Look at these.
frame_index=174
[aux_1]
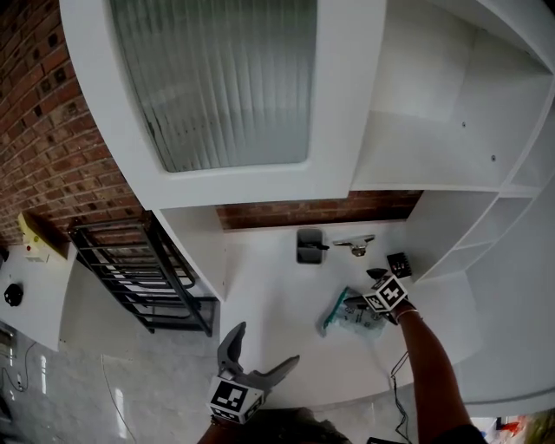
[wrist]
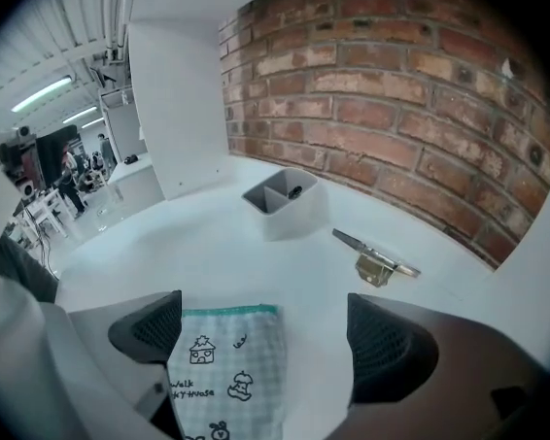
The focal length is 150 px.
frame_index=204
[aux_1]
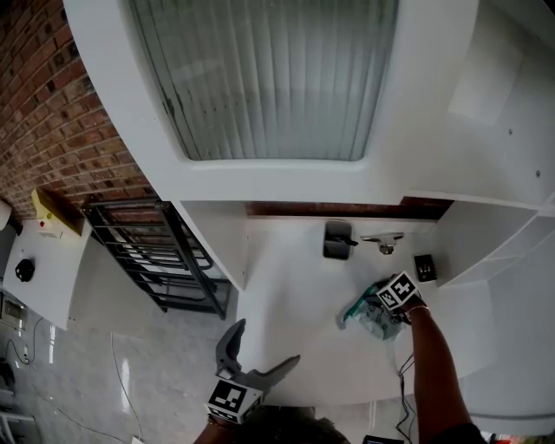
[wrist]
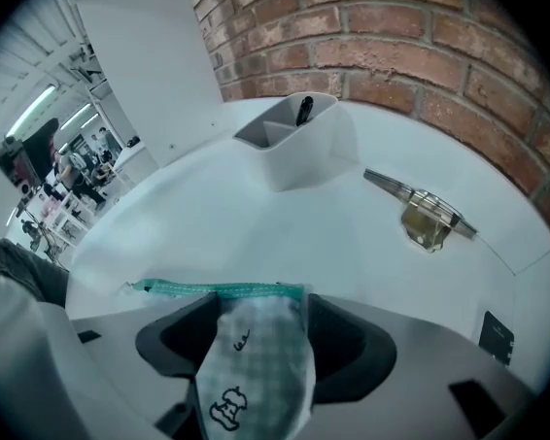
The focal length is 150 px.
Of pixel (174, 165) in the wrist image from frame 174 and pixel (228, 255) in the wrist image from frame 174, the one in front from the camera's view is pixel (228, 255) in the wrist image from frame 174.
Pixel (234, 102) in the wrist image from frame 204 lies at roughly 294 mm from the camera.
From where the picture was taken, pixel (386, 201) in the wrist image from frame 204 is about 152 mm away.
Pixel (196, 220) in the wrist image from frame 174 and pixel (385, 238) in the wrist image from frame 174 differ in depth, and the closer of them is pixel (385, 238) in the wrist image from frame 174.
